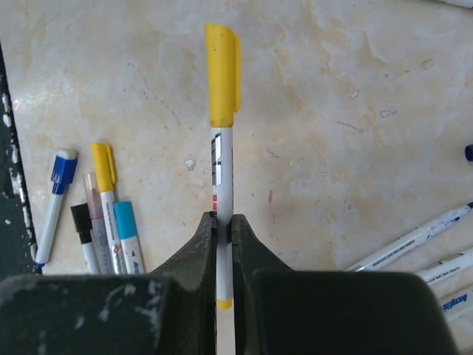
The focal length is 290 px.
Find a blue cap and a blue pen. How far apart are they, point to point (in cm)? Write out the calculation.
Blue cap: at (123, 212), depth ≈ 23.7 cm
Blue pen: at (66, 157), depth ≈ 24.2 cm
Difference across the image ≈ 6.8 cm
Depth difference = 24.2 - 23.7 = 0.5 cm
Straight-line distance = √(difference across the image² + depth difference²) = √(6.8² + 0.5²) = 6.8 cm
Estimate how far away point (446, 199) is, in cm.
18.8
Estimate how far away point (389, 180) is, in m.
0.196
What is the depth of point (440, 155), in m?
0.188
